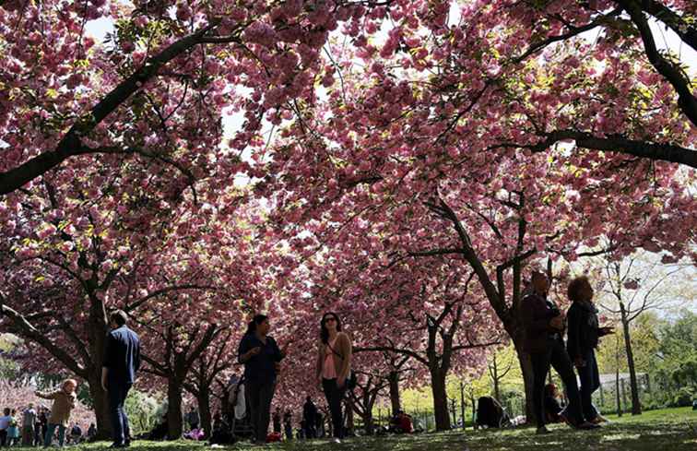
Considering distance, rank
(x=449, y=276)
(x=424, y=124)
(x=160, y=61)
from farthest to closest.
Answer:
(x=449, y=276) → (x=424, y=124) → (x=160, y=61)

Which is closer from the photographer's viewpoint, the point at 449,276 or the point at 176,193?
the point at 176,193

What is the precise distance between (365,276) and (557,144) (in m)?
7.61

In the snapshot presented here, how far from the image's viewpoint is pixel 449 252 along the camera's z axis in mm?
16422

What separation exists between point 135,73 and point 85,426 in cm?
6930

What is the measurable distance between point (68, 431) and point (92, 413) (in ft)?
45.9

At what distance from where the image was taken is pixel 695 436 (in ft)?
23.4

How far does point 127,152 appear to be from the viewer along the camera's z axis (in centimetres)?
936

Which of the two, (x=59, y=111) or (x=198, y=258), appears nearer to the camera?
(x=59, y=111)

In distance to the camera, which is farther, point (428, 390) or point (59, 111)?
point (428, 390)

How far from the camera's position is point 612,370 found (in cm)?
4909

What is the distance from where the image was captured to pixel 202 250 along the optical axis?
19844 millimetres

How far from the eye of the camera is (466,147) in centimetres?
1141

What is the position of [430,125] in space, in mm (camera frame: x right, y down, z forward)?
(1244, -1519, 10422)

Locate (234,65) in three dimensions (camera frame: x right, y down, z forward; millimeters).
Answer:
(-1772, -2482, 10633)

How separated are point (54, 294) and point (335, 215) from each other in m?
11.9

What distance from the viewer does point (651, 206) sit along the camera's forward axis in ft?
45.6

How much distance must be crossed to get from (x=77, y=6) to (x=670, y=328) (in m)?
52.1

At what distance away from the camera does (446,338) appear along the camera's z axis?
77.8 feet

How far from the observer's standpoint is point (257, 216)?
790 inches

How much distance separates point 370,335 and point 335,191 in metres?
13.2

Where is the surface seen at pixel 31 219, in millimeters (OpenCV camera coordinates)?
(-8227, -168, 17750)

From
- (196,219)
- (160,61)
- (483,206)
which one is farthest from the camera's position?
(483,206)
